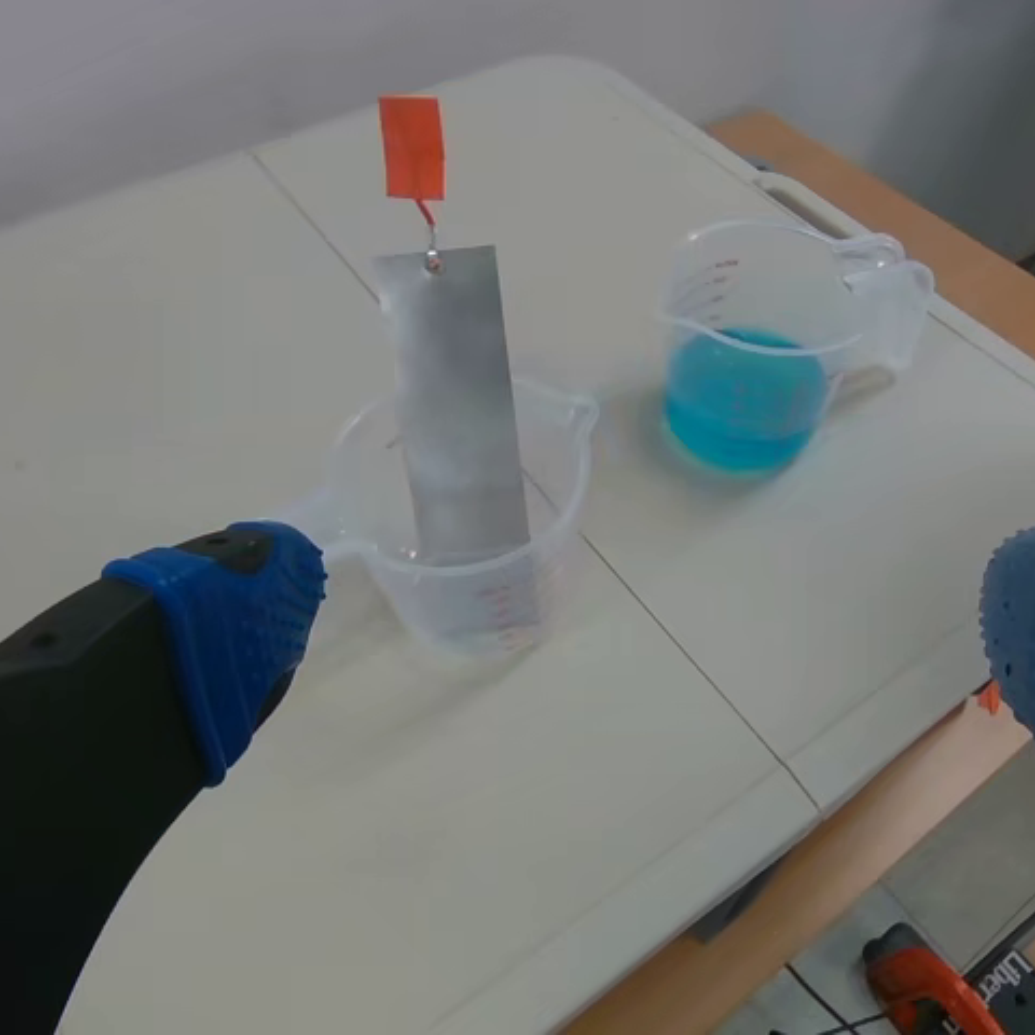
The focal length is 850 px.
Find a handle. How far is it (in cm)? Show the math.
Pixel: (408, 147)
Edges: (384, 162), (445, 157)
Apparent span = √((445 − 384)² + (162 − 157)²) = 61 px
Real span ≈ 2.1 cm
Distance from the camera = focal length × real span ÷ apparent span = 850 × 2.1 ÷ 61 = 29.3 cm
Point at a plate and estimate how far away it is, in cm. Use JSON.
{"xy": [453, 399], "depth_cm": 31.9}
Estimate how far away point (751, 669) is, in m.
0.346
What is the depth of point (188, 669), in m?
0.087
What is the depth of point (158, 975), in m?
0.276
